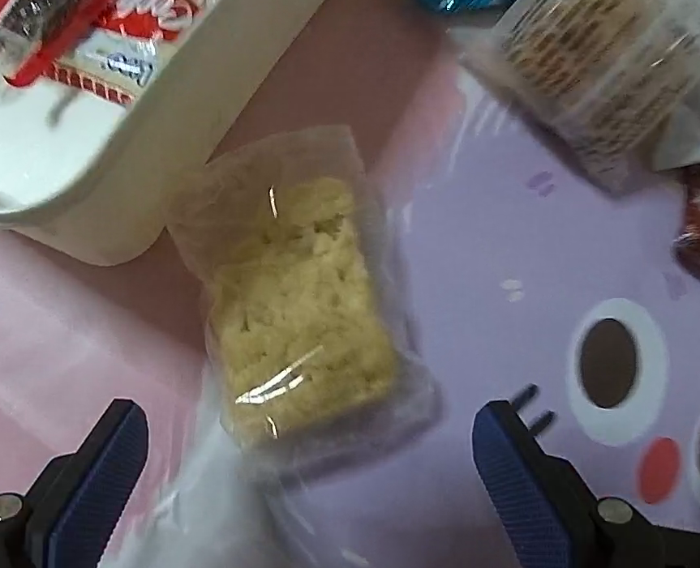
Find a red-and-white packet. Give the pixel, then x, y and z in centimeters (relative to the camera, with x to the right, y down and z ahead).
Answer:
(138, 32), at (-8.5, -10.4, 17.3)

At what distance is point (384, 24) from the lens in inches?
8.32

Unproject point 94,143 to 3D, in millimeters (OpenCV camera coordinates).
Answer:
(-99, -55, 172)

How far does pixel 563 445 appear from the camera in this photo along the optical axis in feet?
0.626

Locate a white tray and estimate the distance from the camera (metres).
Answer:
(227, 20), 0.110 metres

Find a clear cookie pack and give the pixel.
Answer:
[592,53]

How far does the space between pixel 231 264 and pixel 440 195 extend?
0.304 ft

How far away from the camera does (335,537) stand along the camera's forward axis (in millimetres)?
167

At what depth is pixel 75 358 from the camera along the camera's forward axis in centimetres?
16.0

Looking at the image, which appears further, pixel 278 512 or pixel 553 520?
pixel 278 512

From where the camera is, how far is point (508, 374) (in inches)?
7.53

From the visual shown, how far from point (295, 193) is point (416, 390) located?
85 millimetres

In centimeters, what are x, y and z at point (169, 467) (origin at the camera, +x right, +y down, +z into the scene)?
(-6.3, 6.6, 16.1)

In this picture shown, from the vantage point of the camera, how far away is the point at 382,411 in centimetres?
17.9

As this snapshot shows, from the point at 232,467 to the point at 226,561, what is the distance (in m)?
0.037

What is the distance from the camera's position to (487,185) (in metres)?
0.205

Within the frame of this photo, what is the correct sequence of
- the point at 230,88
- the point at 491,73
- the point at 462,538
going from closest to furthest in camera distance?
the point at 230,88, the point at 462,538, the point at 491,73

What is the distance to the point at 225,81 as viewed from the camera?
0.458 ft

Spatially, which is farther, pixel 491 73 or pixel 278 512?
pixel 491 73
